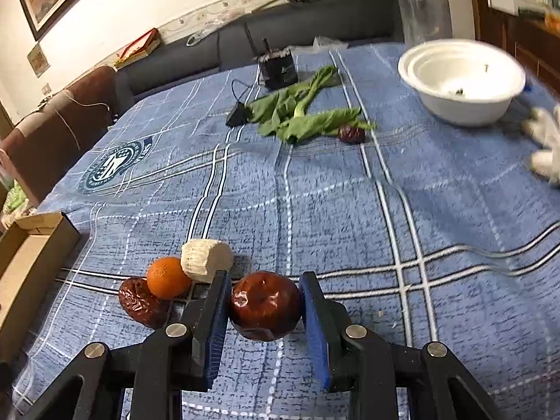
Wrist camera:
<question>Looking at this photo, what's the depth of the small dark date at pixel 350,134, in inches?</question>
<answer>Maybe 9.6 in.</answer>
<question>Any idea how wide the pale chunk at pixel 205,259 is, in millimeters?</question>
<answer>About 36 mm, judging by the image.</answer>
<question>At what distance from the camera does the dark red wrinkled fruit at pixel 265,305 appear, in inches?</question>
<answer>Close to 3.9 in.</answer>
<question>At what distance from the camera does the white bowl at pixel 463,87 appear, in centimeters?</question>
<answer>About 23.8 cm from the camera.</answer>
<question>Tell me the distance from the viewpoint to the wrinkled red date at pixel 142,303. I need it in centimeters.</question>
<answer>16.4 cm, roughly.</answer>
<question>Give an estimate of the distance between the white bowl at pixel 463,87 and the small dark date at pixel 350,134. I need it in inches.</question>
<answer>Straight line: 6.8 in.</answer>
